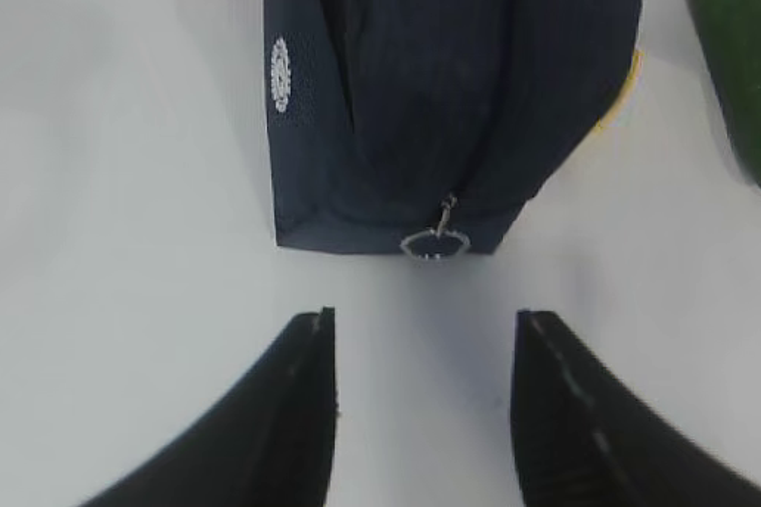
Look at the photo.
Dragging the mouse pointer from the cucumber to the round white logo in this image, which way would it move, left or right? left
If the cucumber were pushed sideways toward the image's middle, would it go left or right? left
